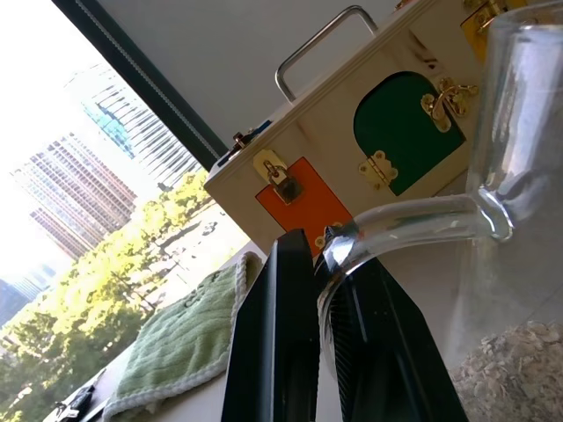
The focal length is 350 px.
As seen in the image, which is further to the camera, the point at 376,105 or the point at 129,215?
the point at 129,215

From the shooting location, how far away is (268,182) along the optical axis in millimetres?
246

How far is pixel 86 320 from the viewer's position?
1009 millimetres

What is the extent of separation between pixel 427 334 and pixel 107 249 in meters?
1.105

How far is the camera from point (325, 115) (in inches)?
9.53

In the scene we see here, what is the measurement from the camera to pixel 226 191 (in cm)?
24.7

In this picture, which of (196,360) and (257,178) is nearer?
(257,178)

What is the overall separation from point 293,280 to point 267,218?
18.4 centimetres

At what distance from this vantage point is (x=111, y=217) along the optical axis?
3.359 ft

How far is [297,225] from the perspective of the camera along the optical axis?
255 millimetres

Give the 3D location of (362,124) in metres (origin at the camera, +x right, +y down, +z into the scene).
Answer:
(0.057, -0.064, 0.246)

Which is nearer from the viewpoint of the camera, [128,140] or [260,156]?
[260,156]

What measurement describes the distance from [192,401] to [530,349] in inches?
9.78

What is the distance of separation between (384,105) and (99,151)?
976 mm

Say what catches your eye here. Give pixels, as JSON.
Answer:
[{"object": "mug", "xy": [510, 376]}]

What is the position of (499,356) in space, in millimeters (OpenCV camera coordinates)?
(86, 57, 136)

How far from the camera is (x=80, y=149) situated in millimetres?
986

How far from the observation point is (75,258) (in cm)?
100.7
